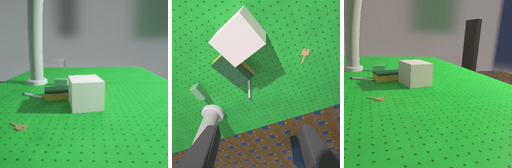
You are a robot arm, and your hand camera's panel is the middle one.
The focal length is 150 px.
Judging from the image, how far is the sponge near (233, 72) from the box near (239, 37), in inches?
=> 5.8 in
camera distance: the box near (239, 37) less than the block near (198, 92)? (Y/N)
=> Y
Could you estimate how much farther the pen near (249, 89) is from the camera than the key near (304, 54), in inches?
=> 3.8 in
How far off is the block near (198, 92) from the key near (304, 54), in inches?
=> 14.9 in
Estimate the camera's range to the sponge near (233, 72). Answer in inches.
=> 18.1 in
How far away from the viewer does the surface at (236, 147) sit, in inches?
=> 104.1 in
